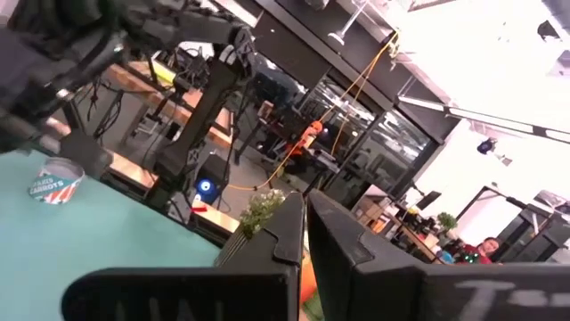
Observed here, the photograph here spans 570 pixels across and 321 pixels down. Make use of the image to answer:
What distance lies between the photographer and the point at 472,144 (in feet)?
13.837

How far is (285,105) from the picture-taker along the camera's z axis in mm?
4147

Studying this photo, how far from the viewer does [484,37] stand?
271.8cm

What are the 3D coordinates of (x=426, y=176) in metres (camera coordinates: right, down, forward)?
(2.167, 0.272, 4.381)

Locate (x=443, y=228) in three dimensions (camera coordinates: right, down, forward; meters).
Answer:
(1.931, 0.843, 3.481)

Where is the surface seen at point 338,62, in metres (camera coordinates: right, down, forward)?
(0.759, -1.325, 3.981)

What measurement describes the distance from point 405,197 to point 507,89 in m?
1.883

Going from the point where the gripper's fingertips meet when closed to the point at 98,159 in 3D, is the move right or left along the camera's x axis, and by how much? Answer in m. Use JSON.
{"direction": "left", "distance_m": 0.193}

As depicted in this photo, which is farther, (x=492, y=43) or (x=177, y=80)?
(x=492, y=43)

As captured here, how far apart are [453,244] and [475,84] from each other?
189.6 cm

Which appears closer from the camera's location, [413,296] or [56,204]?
[413,296]

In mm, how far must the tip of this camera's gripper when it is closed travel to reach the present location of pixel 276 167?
4326

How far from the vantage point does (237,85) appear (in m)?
0.569

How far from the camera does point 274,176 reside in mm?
4491

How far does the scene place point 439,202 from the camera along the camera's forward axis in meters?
4.072

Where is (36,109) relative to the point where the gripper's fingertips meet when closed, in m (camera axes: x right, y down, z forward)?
(-0.224, -0.062, 0.139)

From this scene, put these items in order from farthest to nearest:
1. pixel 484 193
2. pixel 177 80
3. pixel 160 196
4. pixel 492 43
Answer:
pixel 484 193 > pixel 492 43 > pixel 177 80 > pixel 160 196

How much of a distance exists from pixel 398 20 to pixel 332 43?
84.6 cm

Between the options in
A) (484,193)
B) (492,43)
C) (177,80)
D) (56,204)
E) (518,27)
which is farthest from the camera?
(484,193)

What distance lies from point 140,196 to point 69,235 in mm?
204

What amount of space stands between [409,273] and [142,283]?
33mm

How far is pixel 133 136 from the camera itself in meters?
2.545

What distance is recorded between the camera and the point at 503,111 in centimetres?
334.3

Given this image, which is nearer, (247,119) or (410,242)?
(410,242)

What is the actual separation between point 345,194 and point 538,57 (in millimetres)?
2922

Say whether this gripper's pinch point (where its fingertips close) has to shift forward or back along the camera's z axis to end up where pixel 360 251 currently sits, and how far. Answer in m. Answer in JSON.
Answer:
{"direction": "back", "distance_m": 0.047}

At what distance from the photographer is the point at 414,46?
3.647m
